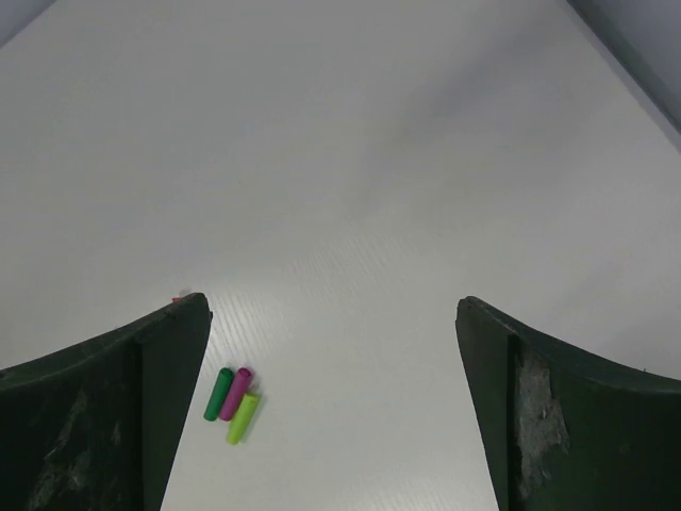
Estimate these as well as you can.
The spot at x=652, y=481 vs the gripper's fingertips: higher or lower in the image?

Lower

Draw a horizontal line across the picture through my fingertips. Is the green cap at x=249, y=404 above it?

Nope

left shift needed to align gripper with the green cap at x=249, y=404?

Yep

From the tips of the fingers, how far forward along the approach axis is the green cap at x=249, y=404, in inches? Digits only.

1.3

